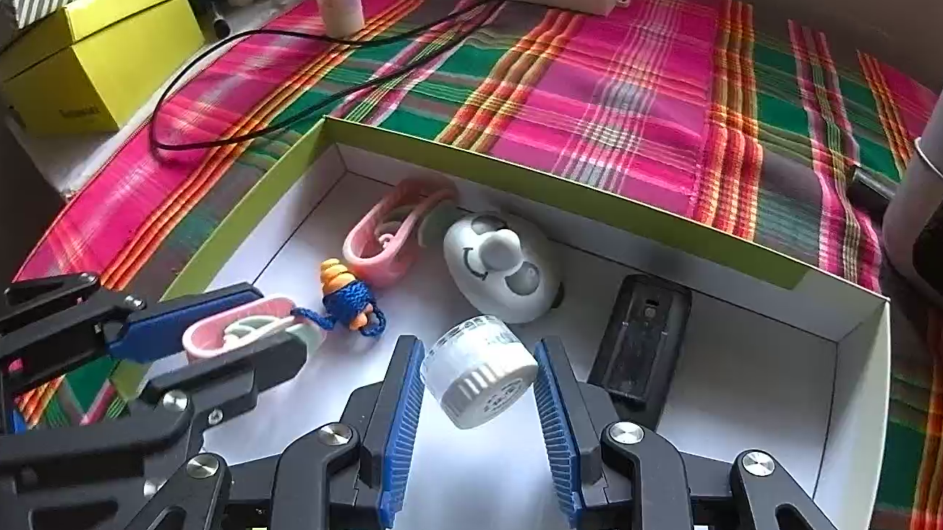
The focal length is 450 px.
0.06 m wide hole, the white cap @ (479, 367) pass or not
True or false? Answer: true
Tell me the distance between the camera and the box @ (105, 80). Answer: 0.265 m
